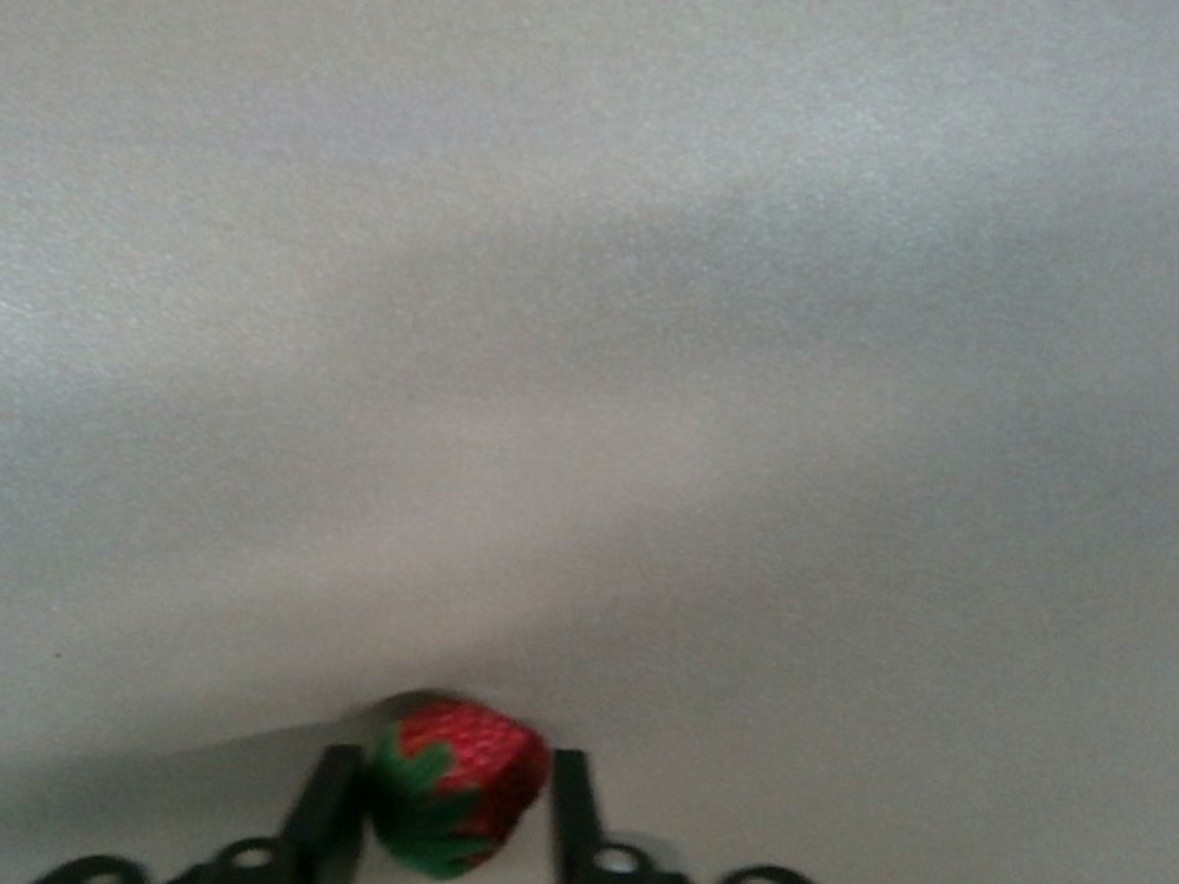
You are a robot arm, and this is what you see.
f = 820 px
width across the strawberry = 29 mm
